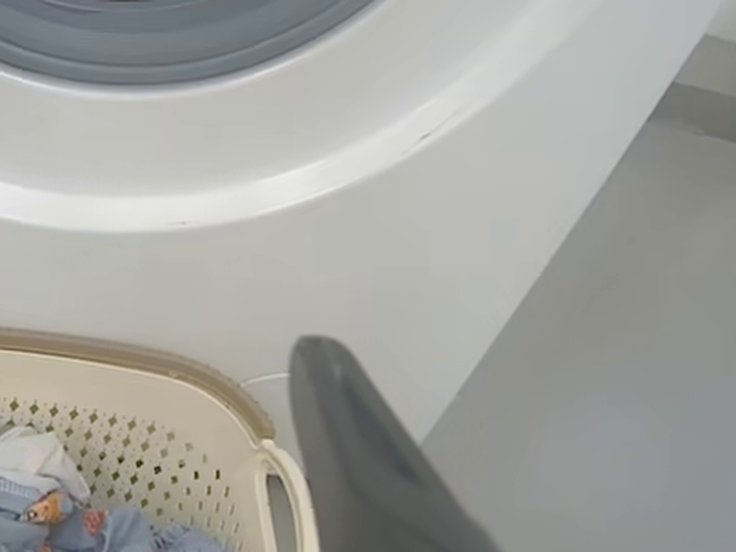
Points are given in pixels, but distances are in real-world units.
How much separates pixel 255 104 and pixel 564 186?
167 millimetres

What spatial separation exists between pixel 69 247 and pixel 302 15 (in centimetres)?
16.6

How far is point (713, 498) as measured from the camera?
82.4 cm

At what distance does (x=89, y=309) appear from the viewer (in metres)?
0.478

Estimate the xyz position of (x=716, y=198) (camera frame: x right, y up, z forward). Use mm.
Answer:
(438, 102, 1299)

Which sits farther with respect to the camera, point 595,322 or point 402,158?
point 595,322

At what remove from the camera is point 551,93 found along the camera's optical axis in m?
0.452

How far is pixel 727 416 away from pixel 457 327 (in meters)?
0.463

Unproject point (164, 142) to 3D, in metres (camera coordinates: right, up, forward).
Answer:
(-0.099, 0.065, 0.434)

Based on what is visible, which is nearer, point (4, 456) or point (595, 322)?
point (4, 456)

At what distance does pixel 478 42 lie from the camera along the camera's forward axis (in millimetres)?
437

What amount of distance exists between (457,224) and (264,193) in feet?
0.343

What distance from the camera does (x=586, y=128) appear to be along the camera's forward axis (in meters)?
0.471

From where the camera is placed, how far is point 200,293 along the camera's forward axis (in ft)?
1.605

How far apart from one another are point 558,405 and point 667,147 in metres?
0.666

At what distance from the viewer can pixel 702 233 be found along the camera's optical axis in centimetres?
120.4

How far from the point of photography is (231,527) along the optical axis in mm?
501

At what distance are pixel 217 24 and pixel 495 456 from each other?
1.531ft

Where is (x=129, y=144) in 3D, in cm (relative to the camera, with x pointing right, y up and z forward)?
(-11.5, 6.4, 43.0)

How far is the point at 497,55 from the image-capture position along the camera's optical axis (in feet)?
1.445
